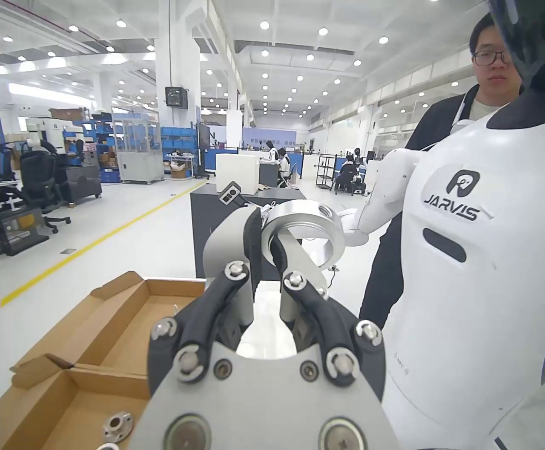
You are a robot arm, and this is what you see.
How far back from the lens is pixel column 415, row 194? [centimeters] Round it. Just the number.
29

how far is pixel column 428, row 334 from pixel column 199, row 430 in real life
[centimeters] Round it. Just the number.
36

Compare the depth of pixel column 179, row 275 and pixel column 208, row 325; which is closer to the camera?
pixel column 208, row 325

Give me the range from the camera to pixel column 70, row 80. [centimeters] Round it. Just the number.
576

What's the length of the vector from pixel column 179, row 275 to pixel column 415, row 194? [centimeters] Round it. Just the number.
210

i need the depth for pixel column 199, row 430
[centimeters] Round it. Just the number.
5

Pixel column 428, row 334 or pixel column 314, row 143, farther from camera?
pixel column 314, row 143

